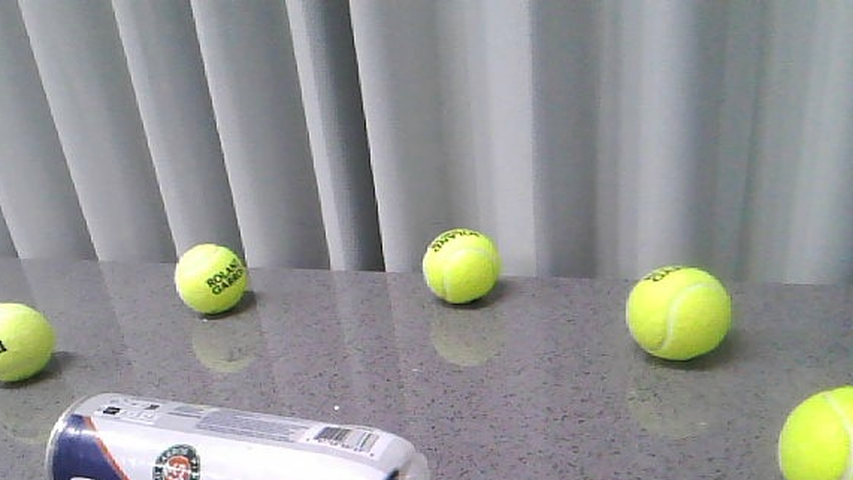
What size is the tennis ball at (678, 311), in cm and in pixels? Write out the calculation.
Actual span ≈ 6.4 cm
Edges: (678, 266), (678, 359)
Apparent span = 359 - 266 = 93 px
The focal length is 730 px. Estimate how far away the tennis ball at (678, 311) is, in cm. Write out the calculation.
Distance = focal length * actual span / apparent span = 730 * 6.4 / 93 = 50.2 cm
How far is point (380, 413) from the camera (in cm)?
51.9
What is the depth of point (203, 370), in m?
0.62
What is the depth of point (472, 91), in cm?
68.7
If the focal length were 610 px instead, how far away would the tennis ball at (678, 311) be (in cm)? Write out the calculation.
Distance = focal length * actual span / apparent span = 610 * 6.4 / 93 = 42.0 cm
